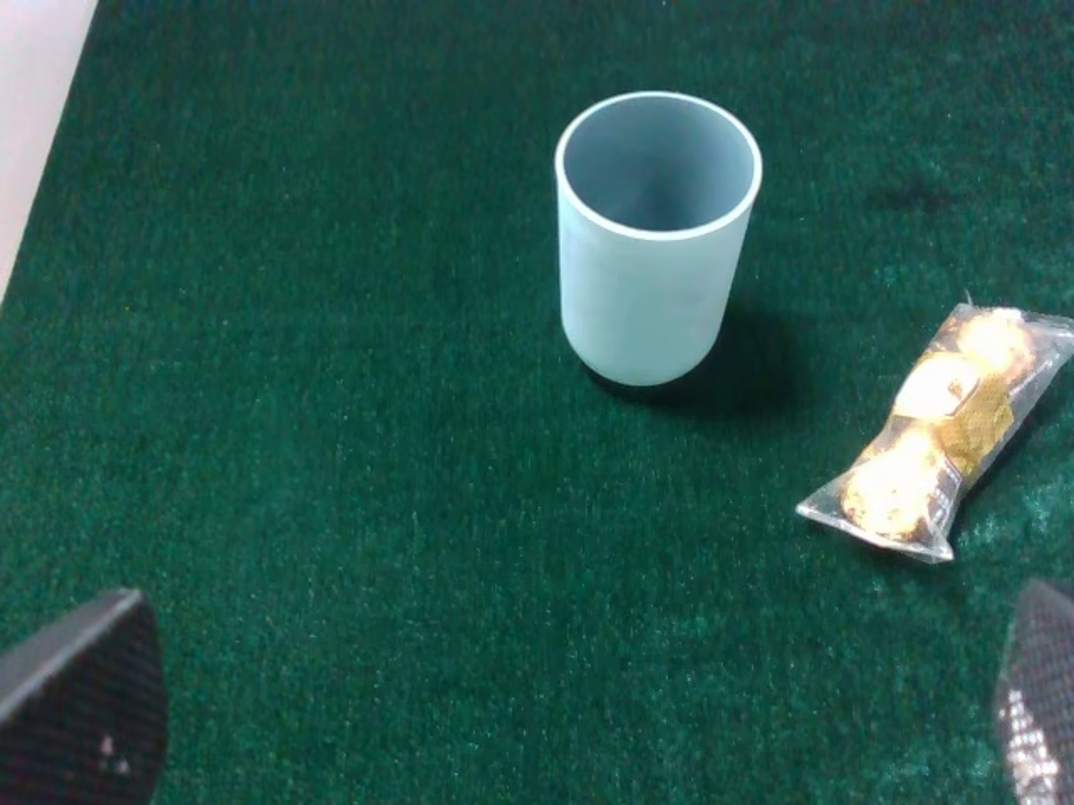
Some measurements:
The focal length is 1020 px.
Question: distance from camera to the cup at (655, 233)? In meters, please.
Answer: Roughly 0.34 meters

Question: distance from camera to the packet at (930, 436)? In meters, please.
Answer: Roughly 0.38 meters

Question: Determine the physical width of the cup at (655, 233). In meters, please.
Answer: Roughly 0.07 meters

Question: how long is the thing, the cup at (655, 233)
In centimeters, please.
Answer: Roughly 11 centimeters

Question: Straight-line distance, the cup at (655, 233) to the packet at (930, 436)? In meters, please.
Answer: Roughly 0.13 meters

